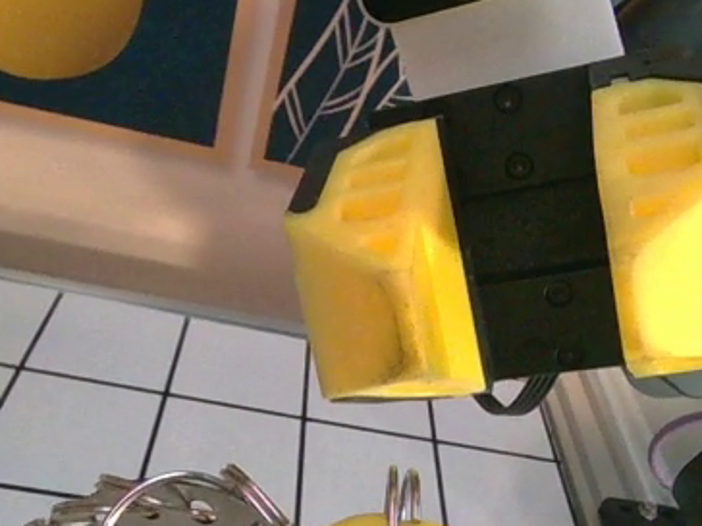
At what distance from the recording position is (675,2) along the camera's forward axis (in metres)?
0.23

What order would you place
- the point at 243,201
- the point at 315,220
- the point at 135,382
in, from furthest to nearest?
the point at 243,201 > the point at 135,382 > the point at 315,220

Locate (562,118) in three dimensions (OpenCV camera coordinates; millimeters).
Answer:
(46, -31, 165)

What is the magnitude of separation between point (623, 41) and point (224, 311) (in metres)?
0.46

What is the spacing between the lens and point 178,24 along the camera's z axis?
1.931 feet

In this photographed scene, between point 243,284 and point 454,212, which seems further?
point 243,284

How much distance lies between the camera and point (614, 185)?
0.11 meters

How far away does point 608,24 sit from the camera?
170 millimetres

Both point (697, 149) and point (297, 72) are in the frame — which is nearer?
point (697, 149)

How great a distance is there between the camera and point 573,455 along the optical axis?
0.59 meters

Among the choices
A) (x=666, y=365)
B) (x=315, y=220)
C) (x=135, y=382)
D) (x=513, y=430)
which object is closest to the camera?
(x=666, y=365)

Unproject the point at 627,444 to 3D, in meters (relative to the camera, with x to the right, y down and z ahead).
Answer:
(0.230, 0.151, 0.621)

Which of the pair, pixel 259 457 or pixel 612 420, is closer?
pixel 259 457

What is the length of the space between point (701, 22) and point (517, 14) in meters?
0.08

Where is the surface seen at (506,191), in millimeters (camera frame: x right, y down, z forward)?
(35, -16, 171)

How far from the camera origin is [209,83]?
2.014 ft

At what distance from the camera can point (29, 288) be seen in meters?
0.61

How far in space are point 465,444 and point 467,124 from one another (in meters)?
0.45

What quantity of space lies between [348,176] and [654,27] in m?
0.14

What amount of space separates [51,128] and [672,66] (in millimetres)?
579

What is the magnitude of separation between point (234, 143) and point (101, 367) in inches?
8.35

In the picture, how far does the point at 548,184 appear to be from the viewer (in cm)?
16.9

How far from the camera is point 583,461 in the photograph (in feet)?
1.94
